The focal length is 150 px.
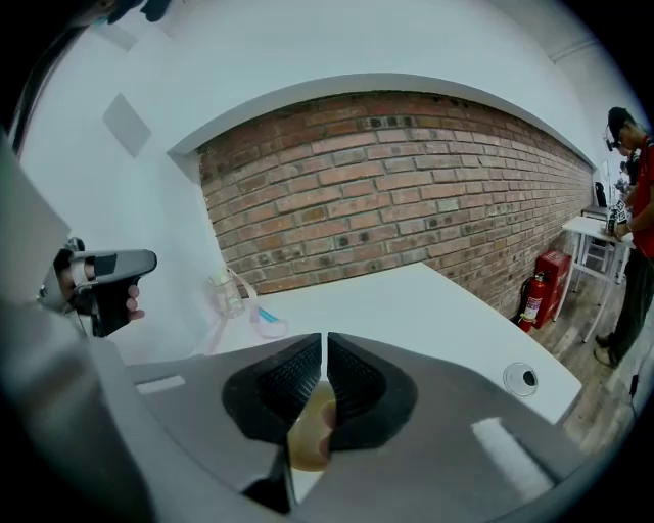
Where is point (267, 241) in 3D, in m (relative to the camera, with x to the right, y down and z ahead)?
(-0.224, -0.066, 0.565)

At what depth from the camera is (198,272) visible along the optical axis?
0.47 meters

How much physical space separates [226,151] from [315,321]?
0.69m

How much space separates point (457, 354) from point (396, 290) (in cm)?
25.9

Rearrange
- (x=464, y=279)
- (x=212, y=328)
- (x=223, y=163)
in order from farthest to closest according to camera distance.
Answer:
1. (x=464, y=279)
2. (x=223, y=163)
3. (x=212, y=328)

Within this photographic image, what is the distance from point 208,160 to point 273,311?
65.0 centimetres

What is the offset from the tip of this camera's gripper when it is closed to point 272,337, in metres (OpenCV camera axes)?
(-0.130, 0.148, 0.250)

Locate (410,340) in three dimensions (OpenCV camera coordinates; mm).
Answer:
(168, 164, 264)

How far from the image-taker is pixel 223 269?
0.46m

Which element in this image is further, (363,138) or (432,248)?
(432,248)

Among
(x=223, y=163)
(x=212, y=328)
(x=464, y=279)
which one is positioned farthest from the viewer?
(x=464, y=279)

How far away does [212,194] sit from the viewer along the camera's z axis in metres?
0.52

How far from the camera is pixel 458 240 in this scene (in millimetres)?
542

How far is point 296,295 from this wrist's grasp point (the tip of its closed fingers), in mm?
474

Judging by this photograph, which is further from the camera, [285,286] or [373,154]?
[285,286]

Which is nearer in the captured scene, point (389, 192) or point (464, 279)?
point (389, 192)

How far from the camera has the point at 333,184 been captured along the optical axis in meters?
0.51

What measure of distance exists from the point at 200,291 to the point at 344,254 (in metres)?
0.55

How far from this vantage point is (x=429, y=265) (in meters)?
0.57

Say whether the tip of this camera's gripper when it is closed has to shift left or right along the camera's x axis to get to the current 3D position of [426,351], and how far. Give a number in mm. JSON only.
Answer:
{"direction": "right", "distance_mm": 191}

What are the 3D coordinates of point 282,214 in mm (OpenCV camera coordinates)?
(-158, -163, 538)

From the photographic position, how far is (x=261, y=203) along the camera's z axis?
528mm

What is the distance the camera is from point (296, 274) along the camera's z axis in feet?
1.97

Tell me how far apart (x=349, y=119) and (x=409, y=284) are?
0.61 meters

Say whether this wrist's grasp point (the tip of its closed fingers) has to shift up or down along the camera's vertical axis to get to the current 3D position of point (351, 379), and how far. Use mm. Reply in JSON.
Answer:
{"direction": "down", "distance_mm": 18}

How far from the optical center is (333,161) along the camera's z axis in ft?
1.59

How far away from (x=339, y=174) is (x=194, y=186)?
0.58m
